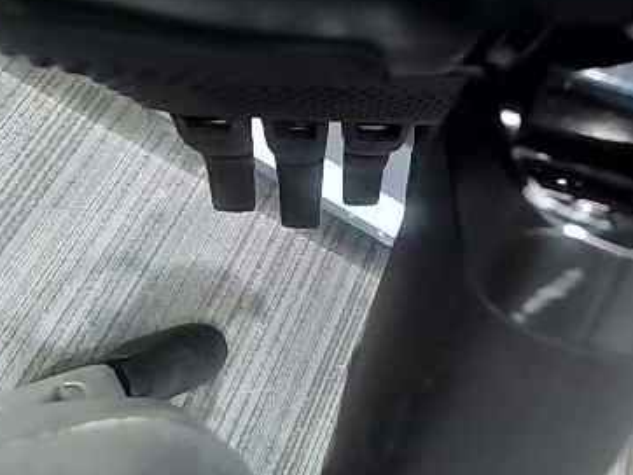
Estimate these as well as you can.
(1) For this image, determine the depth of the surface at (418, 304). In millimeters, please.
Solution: 65
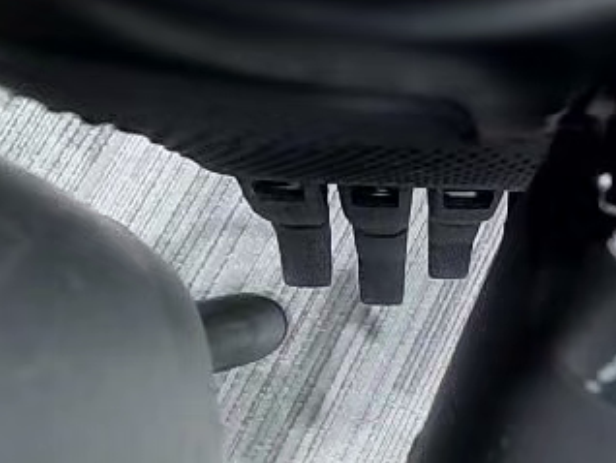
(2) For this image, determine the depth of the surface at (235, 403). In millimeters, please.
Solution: 608
